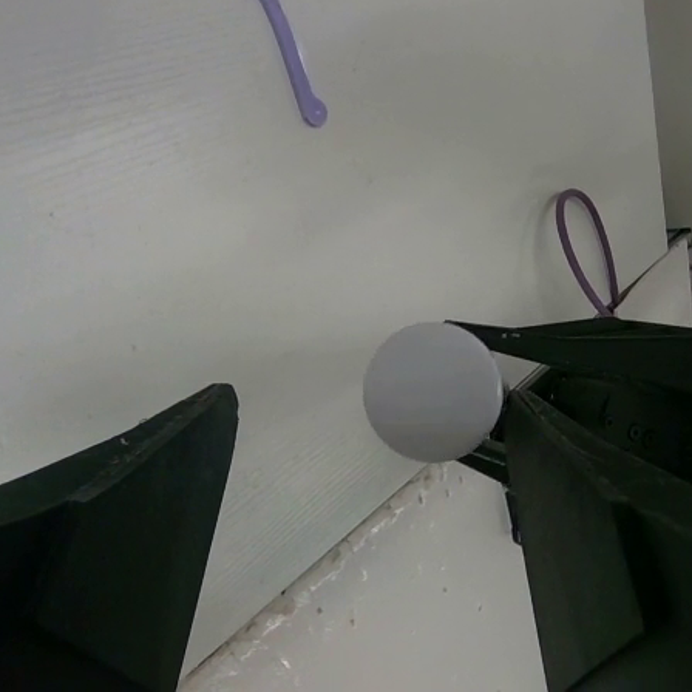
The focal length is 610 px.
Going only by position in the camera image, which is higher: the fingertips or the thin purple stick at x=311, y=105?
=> the thin purple stick at x=311, y=105
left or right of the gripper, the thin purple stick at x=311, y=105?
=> left
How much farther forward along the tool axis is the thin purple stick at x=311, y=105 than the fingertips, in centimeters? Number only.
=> 24.6
